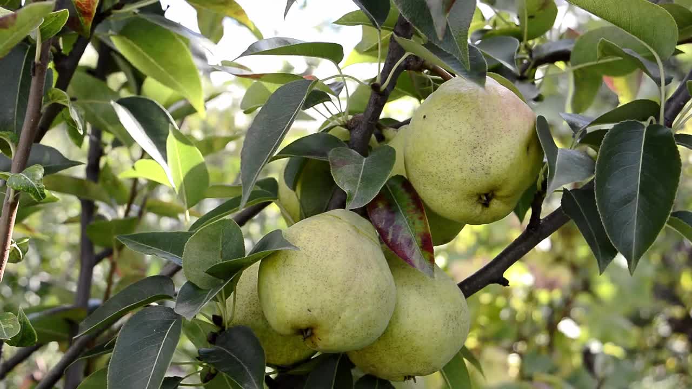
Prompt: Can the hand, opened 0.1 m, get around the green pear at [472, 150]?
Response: yes

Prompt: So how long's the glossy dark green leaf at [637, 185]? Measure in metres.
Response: It's about 0.077 m long.

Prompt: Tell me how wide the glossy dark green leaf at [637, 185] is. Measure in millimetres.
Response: The glossy dark green leaf at [637, 185]: about 42 mm.

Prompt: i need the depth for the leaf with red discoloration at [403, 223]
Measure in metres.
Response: The camera is 0.567 m from the leaf with red discoloration at [403, 223].

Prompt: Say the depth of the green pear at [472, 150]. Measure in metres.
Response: That's 0.551 m.

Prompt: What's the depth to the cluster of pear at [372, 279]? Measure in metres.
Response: Its depth is about 0.529 m.

